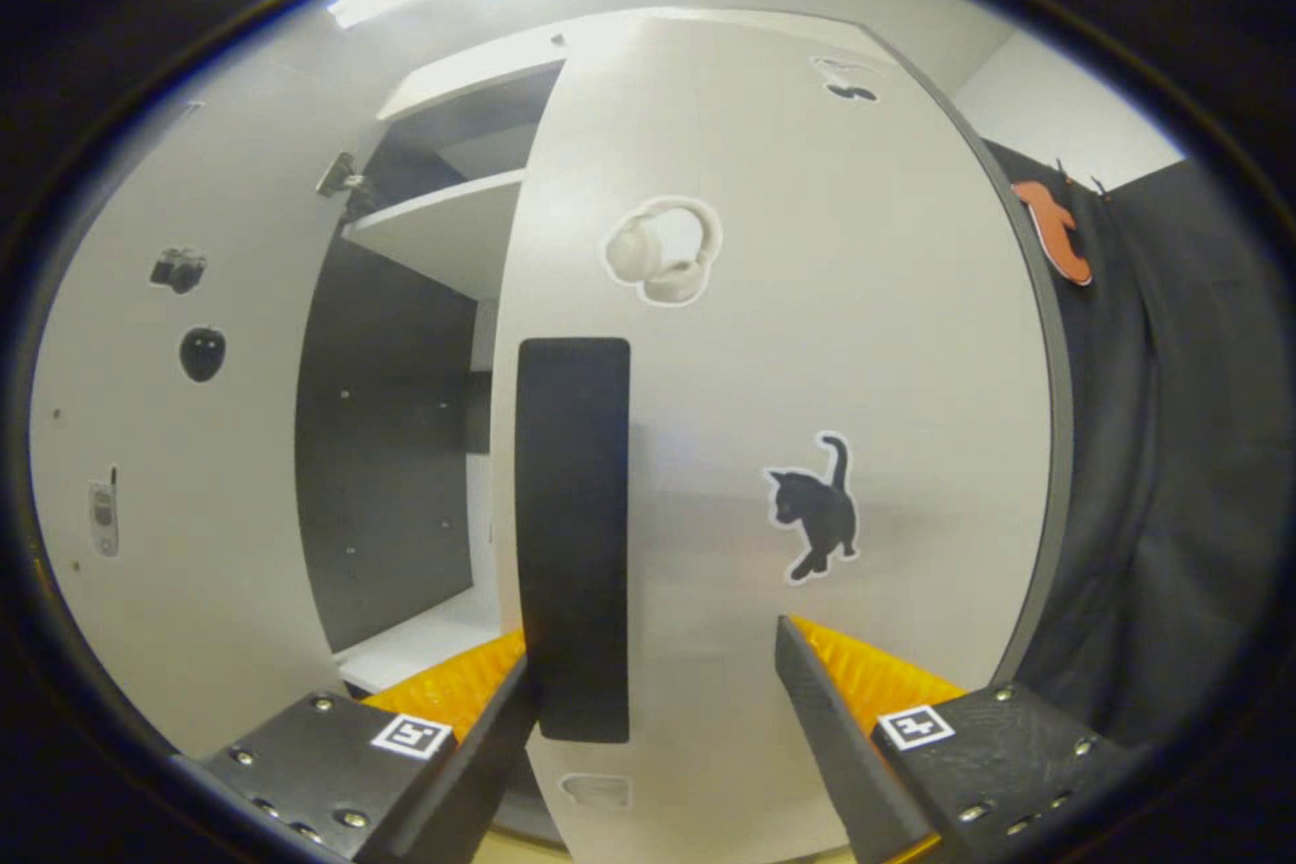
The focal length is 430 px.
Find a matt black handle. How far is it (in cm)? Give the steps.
Position in the image: (571, 371)
Opposite edges: (516, 540), (625, 540)
Size in pixels = 625 - 516 = 109 px
Actual size ~ 3.2 cm
Depth = focal length * actual size / size in pixels = 430 * 3.2 / 109 = 12.6 cm
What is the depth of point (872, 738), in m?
0.066
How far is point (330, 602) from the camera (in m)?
0.275
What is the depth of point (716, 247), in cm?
15.4
